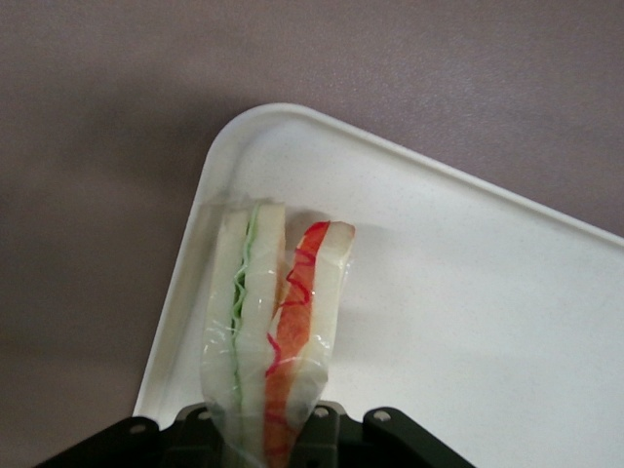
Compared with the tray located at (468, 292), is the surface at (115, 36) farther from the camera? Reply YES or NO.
NO.
